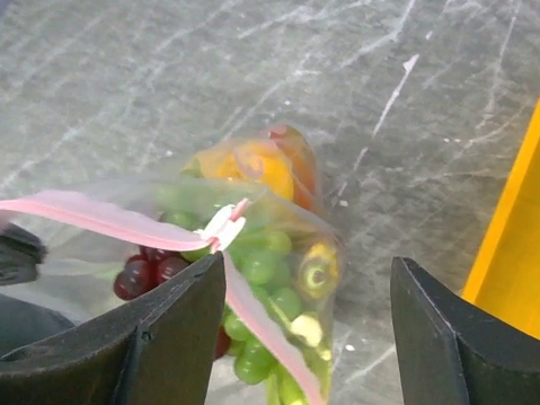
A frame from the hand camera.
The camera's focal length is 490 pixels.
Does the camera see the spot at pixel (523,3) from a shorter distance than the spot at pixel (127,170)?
yes
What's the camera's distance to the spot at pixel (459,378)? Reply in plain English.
From the viewpoint of this photo, the spot at pixel (459,378) is 71 millimeters away.
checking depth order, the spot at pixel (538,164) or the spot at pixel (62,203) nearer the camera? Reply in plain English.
Weighing the spot at pixel (538,164) against the spot at pixel (62,203) for camera distance, the nearer is the spot at pixel (62,203).
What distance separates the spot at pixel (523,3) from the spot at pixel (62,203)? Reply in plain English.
The spot at pixel (523,3) and the spot at pixel (62,203) are 497 millimeters apart.
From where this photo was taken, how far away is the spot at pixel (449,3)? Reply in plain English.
The spot at pixel (449,3) is at a depth of 503 millimeters.
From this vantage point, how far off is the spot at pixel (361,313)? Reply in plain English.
Relative to the camera, the spot at pixel (361,313) sits at a depth of 471 millimeters.
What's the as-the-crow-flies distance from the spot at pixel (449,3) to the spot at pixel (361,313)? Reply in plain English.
In the real scene, the spot at pixel (449,3) and the spot at pixel (361,313) are separated by 337 millimeters, point to point.
